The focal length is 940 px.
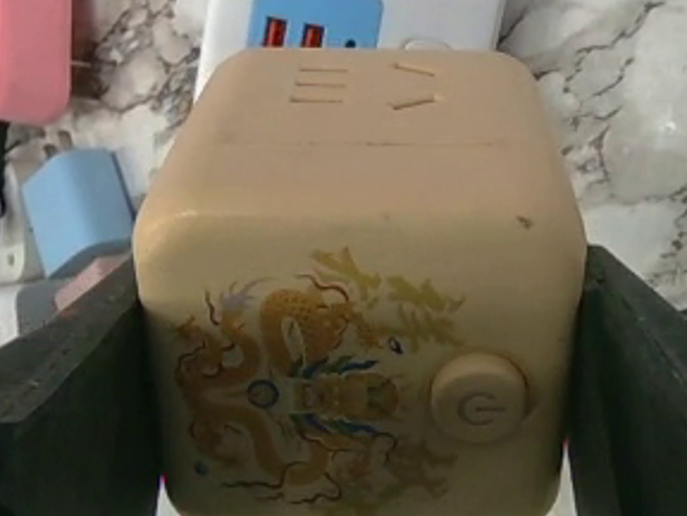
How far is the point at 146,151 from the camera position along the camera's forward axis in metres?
0.391

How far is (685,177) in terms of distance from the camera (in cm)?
23.8

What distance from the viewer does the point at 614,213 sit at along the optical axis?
253 mm

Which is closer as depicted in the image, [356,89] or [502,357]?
[502,357]

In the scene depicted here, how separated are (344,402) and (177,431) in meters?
0.022

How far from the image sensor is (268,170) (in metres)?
0.115

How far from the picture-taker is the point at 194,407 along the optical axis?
0.397 feet

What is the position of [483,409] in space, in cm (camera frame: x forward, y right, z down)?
(11.7, 1.7, 1.8)

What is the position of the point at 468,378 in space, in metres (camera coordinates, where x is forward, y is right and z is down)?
(0.114, 0.015, 0.014)

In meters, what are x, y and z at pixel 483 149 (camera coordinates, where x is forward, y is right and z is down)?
(0.120, 0.018, -0.014)

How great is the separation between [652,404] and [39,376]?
0.205 feet

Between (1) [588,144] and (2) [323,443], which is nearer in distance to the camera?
(2) [323,443]

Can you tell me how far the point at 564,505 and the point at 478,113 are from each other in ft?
0.591

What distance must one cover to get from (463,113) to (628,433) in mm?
48

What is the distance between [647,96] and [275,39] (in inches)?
3.95

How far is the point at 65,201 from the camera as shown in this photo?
1.275 feet

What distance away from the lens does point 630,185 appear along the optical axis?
0.816 feet

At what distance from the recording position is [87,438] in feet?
0.354

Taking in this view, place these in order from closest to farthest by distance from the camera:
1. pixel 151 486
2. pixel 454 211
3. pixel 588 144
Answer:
1. pixel 454 211
2. pixel 151 486
3. pixel 588 144

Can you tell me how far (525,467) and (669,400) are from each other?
0.117ft

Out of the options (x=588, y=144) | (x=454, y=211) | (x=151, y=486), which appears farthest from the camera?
(x=588, y=144)

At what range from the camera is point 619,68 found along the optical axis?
9.67 inches
